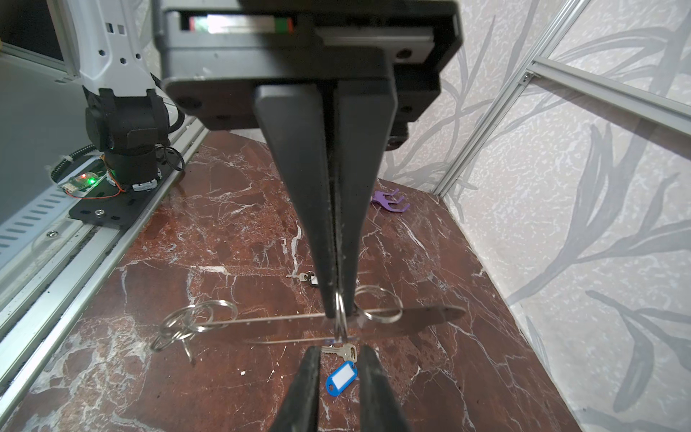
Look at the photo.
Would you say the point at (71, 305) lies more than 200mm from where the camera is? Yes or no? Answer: yes
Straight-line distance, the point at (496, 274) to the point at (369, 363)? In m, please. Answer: 0.666m or so.
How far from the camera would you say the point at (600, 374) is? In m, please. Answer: Estimated at 0.408m.
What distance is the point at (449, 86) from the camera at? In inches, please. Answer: About 25.9in.
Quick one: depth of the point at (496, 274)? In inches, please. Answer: Looks like 24.0in.
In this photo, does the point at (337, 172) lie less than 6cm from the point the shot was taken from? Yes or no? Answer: no
